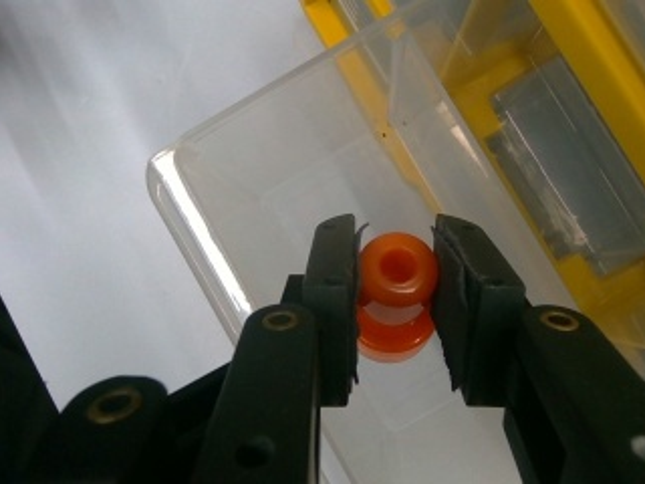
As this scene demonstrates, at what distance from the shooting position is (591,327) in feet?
0.220

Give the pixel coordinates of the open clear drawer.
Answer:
(267, 190)

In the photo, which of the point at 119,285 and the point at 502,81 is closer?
the point at 502,81

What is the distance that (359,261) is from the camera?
0.324 feet

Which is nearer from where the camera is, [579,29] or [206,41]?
[579,29]

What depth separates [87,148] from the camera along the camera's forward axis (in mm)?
322

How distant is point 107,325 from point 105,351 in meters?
0.018

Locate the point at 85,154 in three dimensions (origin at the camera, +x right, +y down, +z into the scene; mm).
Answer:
(-166, -62, 322)

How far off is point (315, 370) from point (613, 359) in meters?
0.043

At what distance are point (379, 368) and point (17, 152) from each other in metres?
0.295

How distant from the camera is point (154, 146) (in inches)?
12.57

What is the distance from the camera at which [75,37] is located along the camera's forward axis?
32.8 cm

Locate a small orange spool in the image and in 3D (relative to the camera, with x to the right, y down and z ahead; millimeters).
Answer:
(396, 293), at (16, 11, 96)

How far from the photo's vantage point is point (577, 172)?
0.594 feet

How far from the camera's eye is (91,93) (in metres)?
0.325

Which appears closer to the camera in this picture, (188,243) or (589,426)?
(589,426)

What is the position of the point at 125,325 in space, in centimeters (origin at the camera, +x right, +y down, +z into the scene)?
(-13.4, 5.7, 31.1)

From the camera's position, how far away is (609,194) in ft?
0.585

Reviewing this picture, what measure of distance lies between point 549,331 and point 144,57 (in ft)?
1.110
